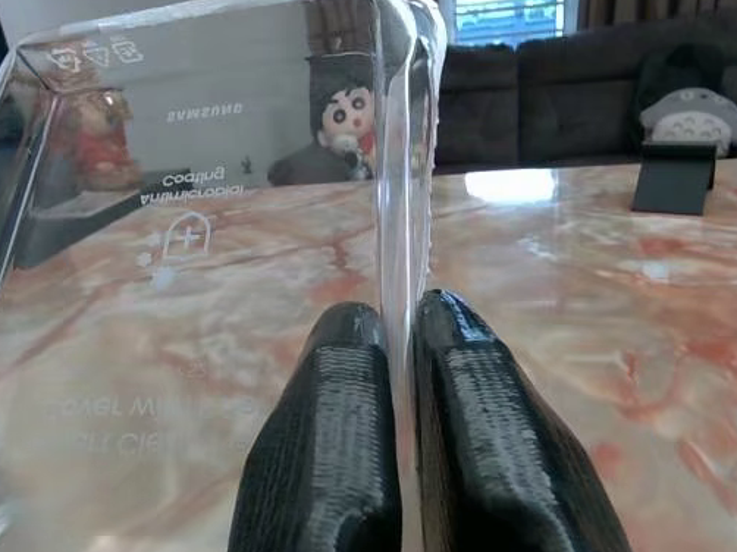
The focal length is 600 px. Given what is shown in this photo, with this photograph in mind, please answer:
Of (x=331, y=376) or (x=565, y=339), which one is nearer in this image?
(x=331, y=376)

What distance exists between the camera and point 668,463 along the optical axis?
0.894 ft

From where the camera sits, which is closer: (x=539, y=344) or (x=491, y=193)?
(x=539, y=344)

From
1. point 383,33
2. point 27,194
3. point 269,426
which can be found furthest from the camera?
point 27,194

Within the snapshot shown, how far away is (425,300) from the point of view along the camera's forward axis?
0.091 m

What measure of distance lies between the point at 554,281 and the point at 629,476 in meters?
0.224

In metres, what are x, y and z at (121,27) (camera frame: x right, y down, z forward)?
(-0.058, -0.058, 0.136)

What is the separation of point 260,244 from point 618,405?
22.1 centimetres

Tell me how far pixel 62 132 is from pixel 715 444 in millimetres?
297

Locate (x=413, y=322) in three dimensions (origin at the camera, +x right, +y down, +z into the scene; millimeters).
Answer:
(7, 7, 90)

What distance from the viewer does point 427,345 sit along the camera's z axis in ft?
0.255

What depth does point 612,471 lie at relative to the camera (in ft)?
0.887

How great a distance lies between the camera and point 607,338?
38.1 centimetres

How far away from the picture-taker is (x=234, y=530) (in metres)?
0.067

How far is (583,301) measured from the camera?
43.4 centimetres

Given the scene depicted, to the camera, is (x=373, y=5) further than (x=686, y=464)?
No

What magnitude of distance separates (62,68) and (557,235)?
0.496 meters

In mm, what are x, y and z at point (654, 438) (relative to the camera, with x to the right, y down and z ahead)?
(136, 78, 289)

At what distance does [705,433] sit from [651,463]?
37 millimetres

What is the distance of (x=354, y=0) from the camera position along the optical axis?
12.8 centimetres

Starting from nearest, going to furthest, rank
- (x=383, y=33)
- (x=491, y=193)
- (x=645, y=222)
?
1. (x=383, y=33)
2. (x=645, y=222)
3. (x=491, y=193)

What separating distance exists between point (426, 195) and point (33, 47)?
10.8cm

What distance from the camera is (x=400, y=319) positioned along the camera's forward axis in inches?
3.66
